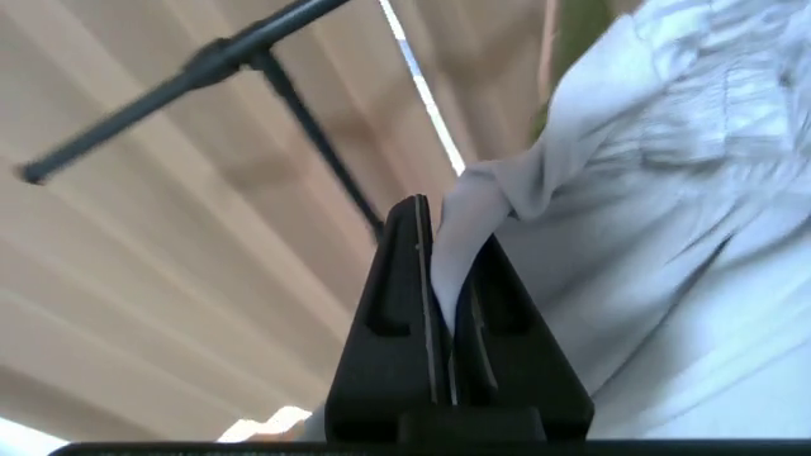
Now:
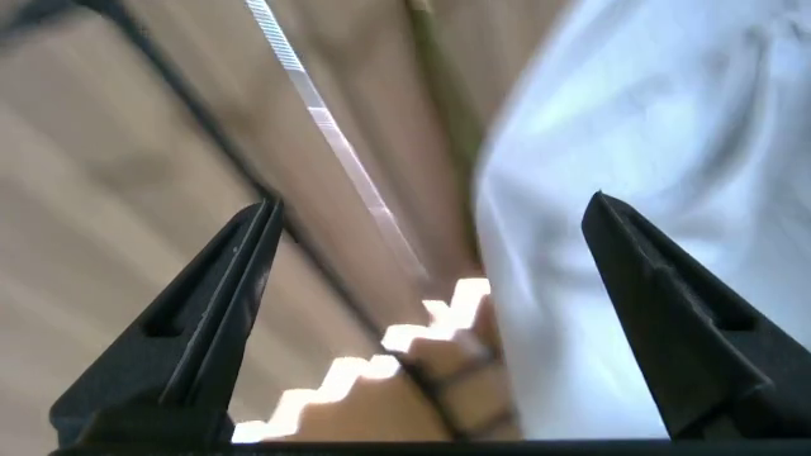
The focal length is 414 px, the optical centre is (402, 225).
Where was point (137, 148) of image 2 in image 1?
[266, 155]
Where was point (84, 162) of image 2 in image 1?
[221, 164]
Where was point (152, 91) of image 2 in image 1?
[285, 105]
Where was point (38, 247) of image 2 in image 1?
[179, 230]
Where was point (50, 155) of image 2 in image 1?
[195, 156]
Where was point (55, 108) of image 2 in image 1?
[203, 117]
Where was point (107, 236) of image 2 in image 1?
[232, 226]
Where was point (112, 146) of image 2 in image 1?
[245, 152]
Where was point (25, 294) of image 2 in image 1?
[166, 266]
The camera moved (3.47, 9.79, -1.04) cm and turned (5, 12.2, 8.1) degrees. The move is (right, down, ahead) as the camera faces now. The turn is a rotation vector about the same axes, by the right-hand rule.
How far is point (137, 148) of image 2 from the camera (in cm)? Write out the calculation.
Match in image 1: (266, 155)
Lens distortion: small
With the camera's turn undone = (266, 155) rotated by (-5, -12.2, -8.1) degrees = (154, 215)
Shift in y = 215 - 148 = 67 px
Pixels from centre = 215 - 225 = -10 px
Depth = (focal length * move down - pixels from centre * move ahead) / shift = (414 * 9.79 - (-10) * (-1.04)) / 67 = (4053.06 - 10.4) / 67 = 4042.66 / 67 = 60.3 cm
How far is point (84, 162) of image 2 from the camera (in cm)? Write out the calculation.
Match in image 1: (221, 164)
Lens distortion: small
With the camera's turn undone = (221, 164) rotated by (-5, -12.2, -8.1) degrees = (100, 231)
Shift in y = 231 - 162 = 69 px
Pixels from centre = 231 - 225 = 6 px
Depth = (focal length * move down - pixels from centre * move ahead) / shift = (414 * 9.79 - 6 * (-1.04)) / 69 = (4053.06 - (-6.24)) / 69 = 4059.3 / 69 = 58.8 cm
